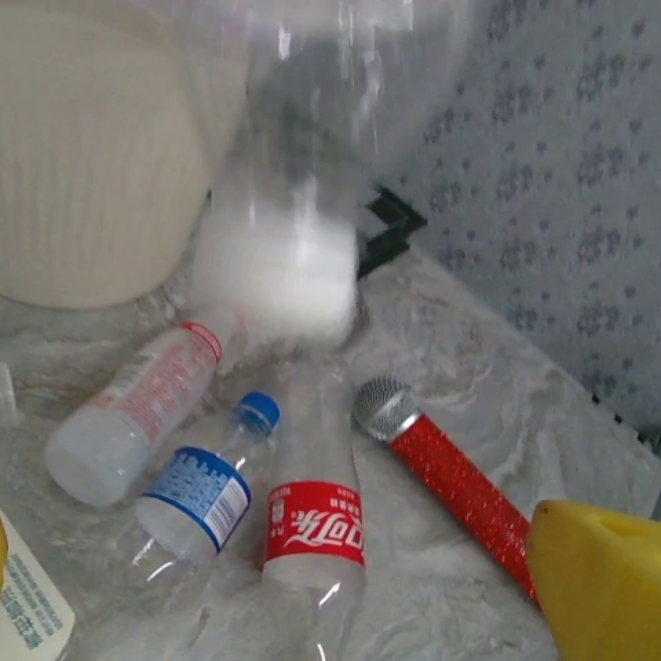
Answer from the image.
From the viewpoint of the camera, is the red-label bottle located at (311, 530) to the right or left of the red glitter tube located at (456, 475)?
left
Does the gripper lie to the right of the frosted bottle located at (132, 413) in the frame? (yes/no)
yes
For moving the red-label bottle located at (311, 530) to the frosted bottle located at (132, 413), state the direction in the image: up or down.
up
The blue-label bottle located at (201, 496) is fixed in place; which horizontal direction should the red-label bottle located at (311, 530) be shifted to reach it?
left
Would the fingertips stop short of the blue-label bottle located at (201, 496) with the gripper advancing 40 cm? (yes/no)
no
